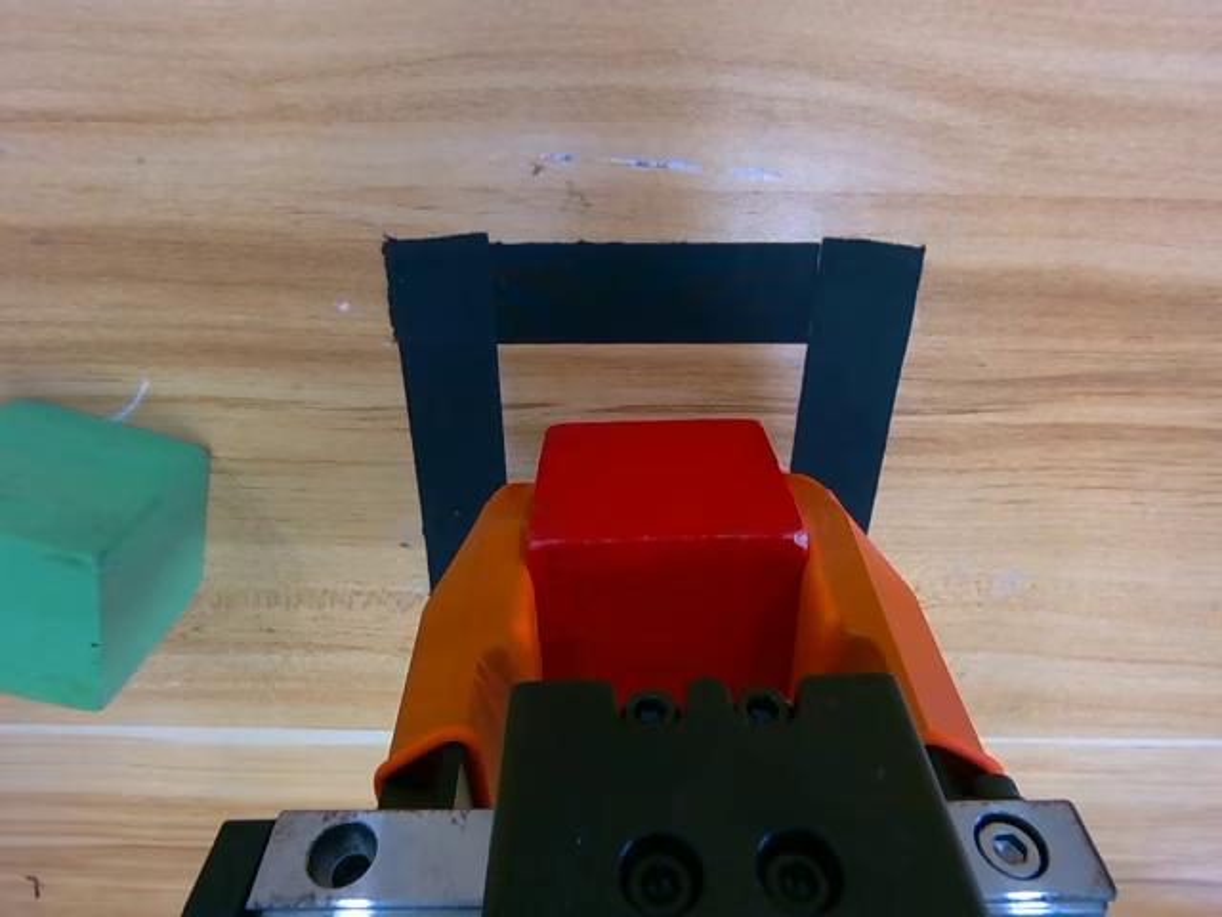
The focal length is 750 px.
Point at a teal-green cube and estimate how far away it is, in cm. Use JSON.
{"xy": [86, 545], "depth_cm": 12.9}
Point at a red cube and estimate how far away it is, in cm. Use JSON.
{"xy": [663, 526], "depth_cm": 11.3}
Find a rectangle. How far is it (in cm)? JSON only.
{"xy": [659, 293], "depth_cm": 14.6}
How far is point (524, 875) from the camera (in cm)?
6.4
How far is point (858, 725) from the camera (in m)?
0.077
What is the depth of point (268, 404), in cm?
15.8
